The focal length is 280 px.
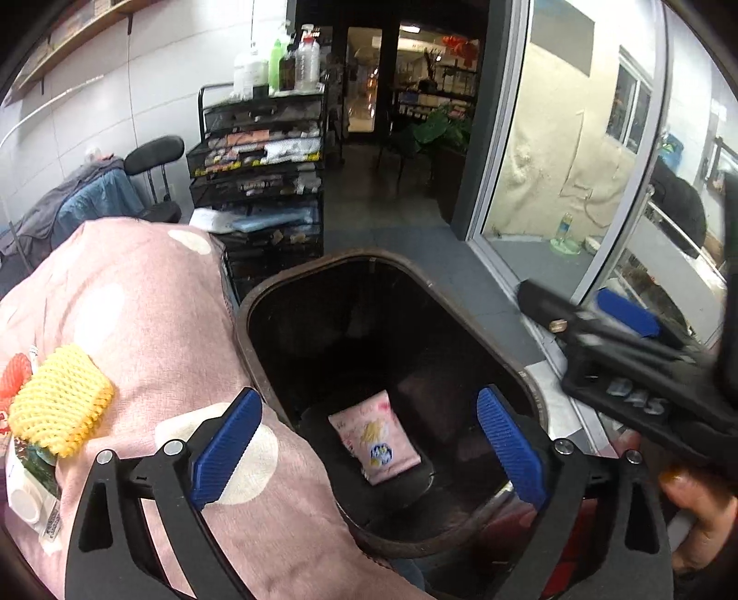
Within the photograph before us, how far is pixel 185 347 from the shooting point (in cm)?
17.5

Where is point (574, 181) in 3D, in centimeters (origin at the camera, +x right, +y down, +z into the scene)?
(133.8, -84.6, 136.1)

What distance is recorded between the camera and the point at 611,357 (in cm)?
7.2

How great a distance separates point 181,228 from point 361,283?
0.277 metres

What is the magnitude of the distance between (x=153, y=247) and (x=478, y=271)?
1.459m

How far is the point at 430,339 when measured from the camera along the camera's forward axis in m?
0.331

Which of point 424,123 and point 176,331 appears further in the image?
point 424,123

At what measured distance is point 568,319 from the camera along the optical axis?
0.307 ft

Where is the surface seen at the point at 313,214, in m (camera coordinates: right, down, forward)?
(-0.158, -0.267, 0.752)

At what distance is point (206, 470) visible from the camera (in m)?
0.062

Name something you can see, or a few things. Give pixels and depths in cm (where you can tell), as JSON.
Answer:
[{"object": "black wire cart", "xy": [262, 184]}, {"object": "dark brown bin", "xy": [369, 257], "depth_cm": 33.5}, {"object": "chair", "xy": [152, 153], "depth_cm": 77.1}, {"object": "yellow foam net", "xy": [60, 406]}, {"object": "pink dotted blanket", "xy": [138, 323], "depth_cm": 16.2}, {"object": "white wrapper", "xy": [27, 489]}]

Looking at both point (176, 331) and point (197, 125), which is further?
point (197, 125)

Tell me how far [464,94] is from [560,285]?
3488 millimetres

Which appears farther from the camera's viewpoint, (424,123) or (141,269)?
(424,123)

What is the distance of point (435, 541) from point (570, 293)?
1588 millimetres

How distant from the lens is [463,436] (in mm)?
336

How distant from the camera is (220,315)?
25.0 cm

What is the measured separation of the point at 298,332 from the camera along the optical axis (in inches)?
13.73
